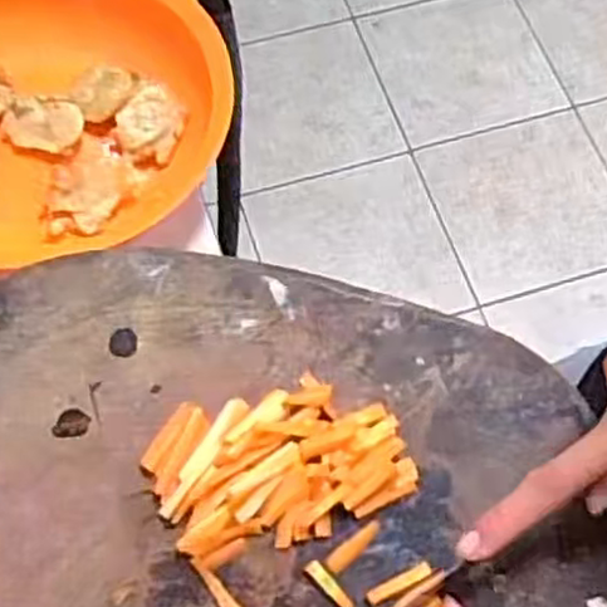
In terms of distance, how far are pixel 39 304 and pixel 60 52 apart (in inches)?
7.60

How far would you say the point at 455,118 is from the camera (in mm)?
1475

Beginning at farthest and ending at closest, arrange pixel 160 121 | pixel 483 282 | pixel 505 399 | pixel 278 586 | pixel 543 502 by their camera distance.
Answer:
pixel 483 282 → pixel 160 121 → pixel 505 399 → pixel 278 586 → pixel 543 502

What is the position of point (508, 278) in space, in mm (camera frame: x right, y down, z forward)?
(318, -39, 1362)

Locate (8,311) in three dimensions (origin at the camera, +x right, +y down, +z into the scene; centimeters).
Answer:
(-13.6, 0.4, 40.0)

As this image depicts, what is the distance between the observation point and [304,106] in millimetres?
1465

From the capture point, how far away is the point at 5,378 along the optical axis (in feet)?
1.280

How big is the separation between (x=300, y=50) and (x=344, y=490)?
4.150 feet

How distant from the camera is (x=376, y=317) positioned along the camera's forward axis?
405mm

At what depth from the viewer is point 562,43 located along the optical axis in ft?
5.086

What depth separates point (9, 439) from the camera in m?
0.378

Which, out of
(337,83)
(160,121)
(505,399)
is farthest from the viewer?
(337,83)

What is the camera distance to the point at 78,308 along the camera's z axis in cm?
40.2

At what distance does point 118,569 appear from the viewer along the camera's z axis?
35.7cm

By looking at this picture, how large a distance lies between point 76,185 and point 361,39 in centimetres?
114.5

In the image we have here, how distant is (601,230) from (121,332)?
115.0cm

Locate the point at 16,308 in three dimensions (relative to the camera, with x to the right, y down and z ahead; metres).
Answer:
(-0.132, 0.002, 0.401)

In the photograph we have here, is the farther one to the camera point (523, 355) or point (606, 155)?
point (606, 155)

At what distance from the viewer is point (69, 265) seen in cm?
41.3

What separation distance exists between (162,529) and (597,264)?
113.9cm

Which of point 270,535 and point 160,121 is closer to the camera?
point 270,535

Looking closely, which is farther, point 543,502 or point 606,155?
point 606,155

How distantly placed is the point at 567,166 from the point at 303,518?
121.8 centimetres
